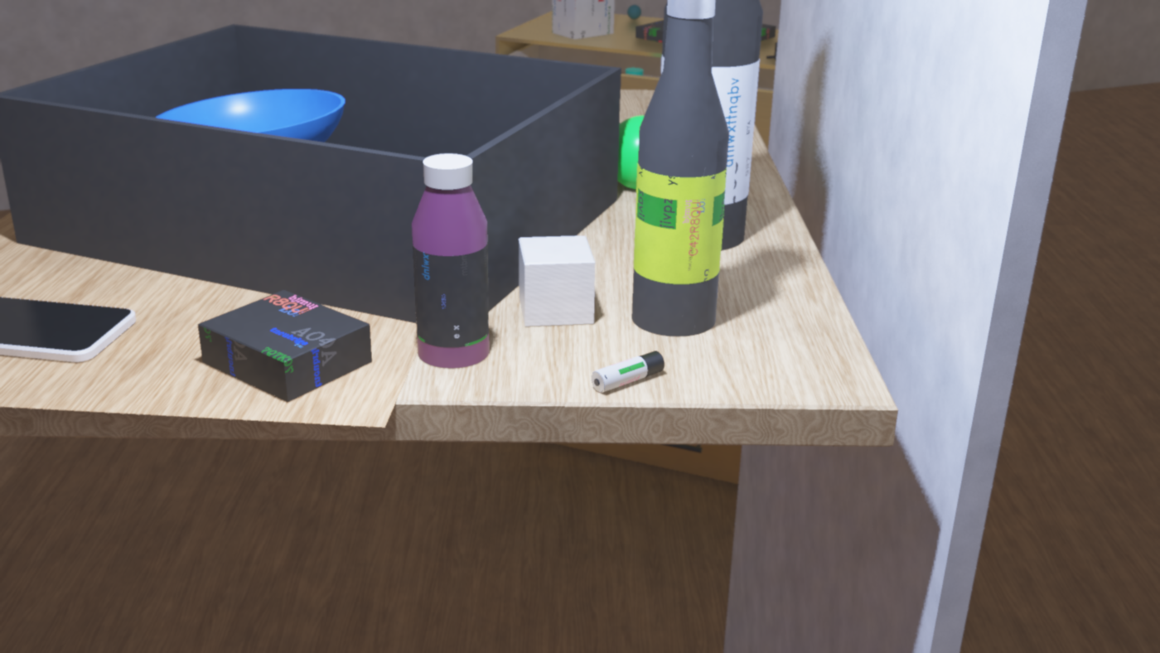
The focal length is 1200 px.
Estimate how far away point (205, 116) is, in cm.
102.9
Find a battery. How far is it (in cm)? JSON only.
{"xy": [627, 371], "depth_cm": 75.8}
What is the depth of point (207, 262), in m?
0.892
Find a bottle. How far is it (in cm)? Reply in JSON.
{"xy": [451, 267], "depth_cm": 75.0}
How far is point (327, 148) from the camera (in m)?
0.811
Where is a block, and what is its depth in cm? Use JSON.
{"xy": [556, 281], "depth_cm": 82.7}
